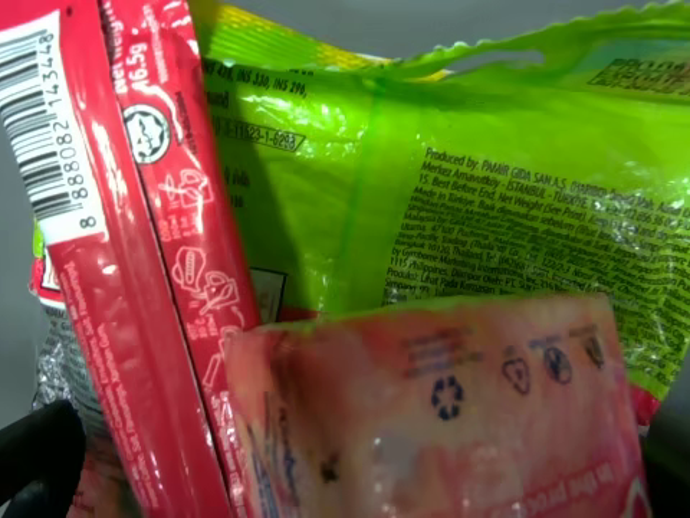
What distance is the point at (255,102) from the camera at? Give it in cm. Approximately 9.4 centimeters.
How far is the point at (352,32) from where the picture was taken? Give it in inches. It's about 3.9 inches away.
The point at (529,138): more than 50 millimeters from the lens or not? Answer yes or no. yes
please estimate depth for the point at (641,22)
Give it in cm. Its depth is about 9.3 centimeters.
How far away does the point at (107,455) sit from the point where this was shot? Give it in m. Around 0.087 meters.
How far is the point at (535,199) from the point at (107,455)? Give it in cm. 9.8 centimeters
